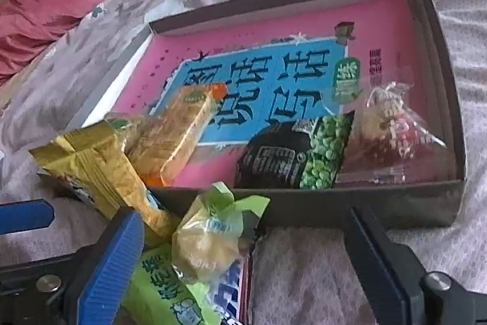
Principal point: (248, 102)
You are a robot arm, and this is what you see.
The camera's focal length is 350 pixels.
Input: Camera-frame coordinates of the small yellow twist-wrapped sweet (x right, y up, z backward), in meters?
Output: (-0.020, -0.057, -0.152)
